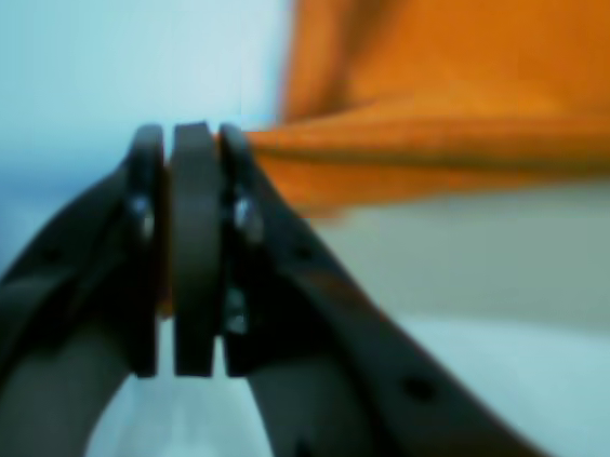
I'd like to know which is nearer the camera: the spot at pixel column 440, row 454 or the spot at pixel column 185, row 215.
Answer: the spot at pixel column 440, row 454
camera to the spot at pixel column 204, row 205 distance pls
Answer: 0.10m
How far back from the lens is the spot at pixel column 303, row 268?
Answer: 0.08m
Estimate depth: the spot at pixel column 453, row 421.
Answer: 0.06m
